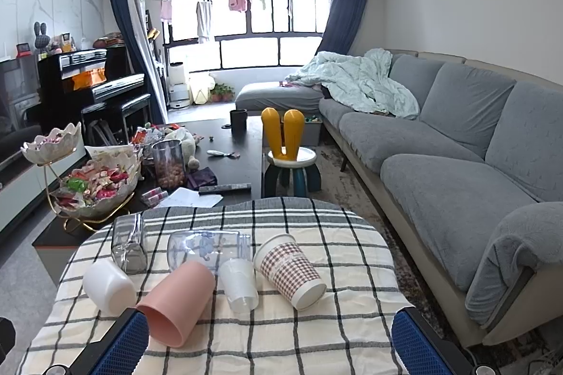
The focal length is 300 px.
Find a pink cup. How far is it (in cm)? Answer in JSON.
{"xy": [174, 306], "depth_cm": 32.0}
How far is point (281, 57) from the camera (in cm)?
407.8
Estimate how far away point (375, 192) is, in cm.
131.5
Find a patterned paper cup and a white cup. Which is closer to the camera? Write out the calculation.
Patterned paper cup: pixel (280, 259), depth ≈ 38.8 cm
White cup: pixel (107, 286), depth ≈ 34.8 cm
Depths: 34.8 < 38.8
Closer to the camera: white cup
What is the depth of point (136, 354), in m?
0.094
